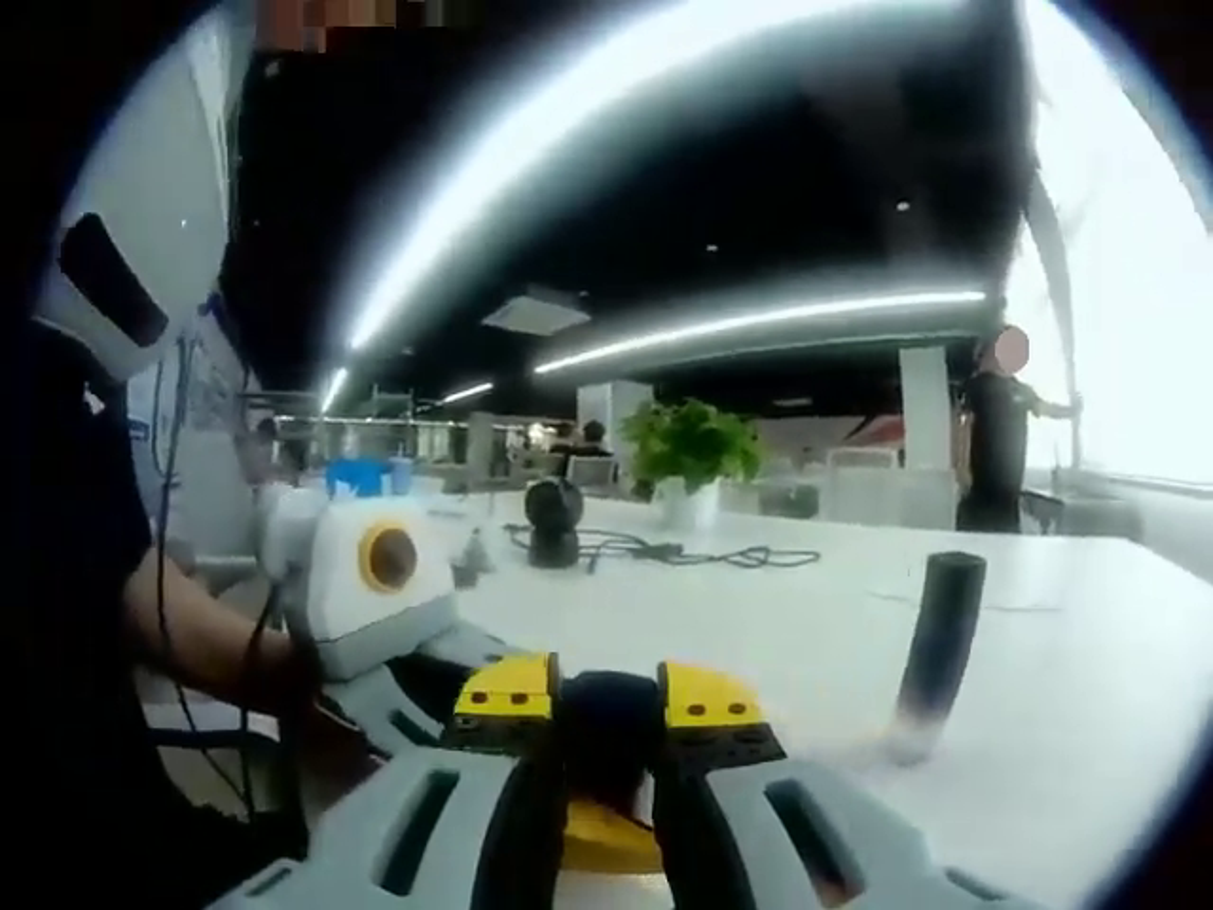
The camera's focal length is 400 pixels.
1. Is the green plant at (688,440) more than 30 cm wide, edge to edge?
No
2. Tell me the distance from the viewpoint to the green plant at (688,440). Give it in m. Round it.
The depth is 0.87 m.
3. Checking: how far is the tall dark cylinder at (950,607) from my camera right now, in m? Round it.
It's roughly 0.14 m from the lens.
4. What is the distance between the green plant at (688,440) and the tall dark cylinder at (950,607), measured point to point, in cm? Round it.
Around 75 cm, point to point.
